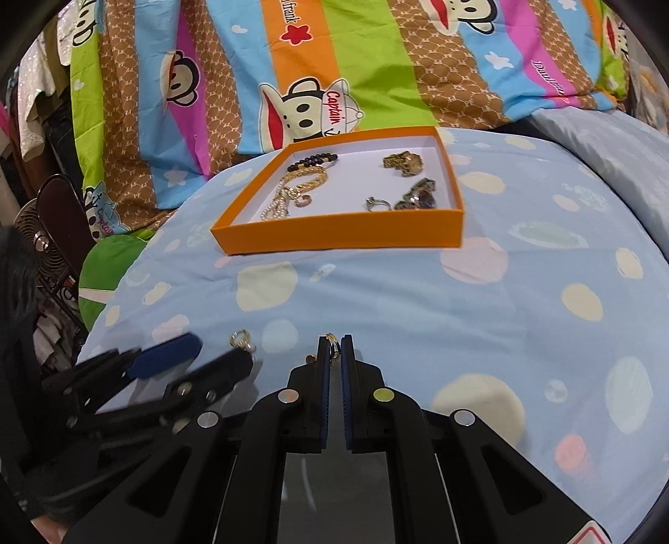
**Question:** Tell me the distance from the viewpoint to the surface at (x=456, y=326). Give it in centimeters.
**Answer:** 13

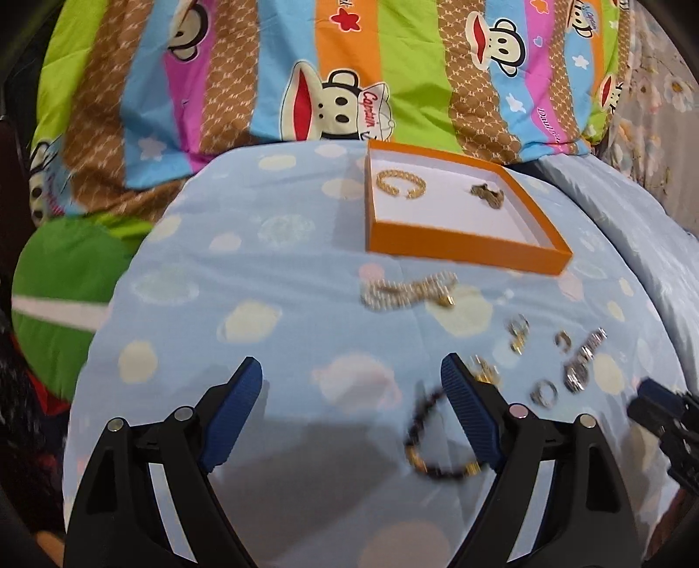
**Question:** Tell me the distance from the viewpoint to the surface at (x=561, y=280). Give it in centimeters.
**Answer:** 21

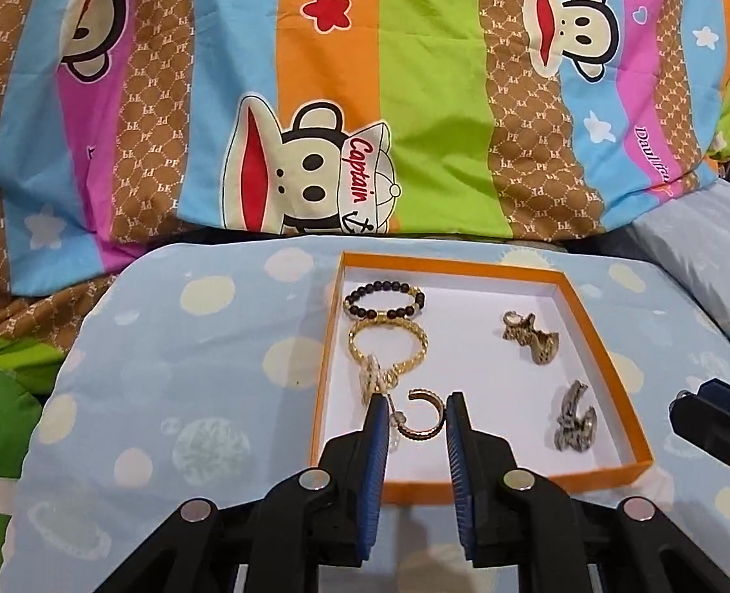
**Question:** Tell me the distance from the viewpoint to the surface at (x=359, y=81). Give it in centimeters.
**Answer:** 43

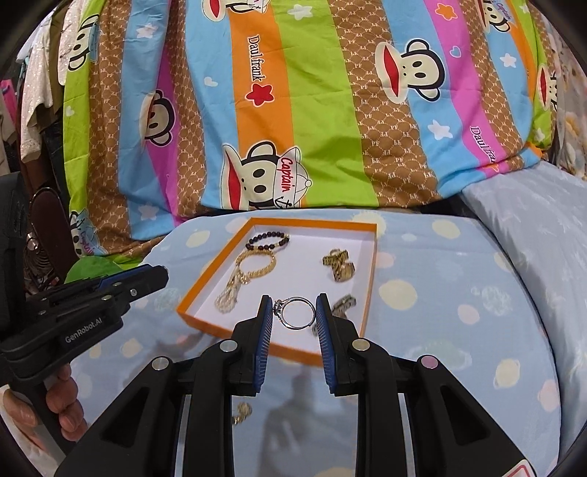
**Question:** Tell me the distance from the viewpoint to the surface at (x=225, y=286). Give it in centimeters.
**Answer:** 30

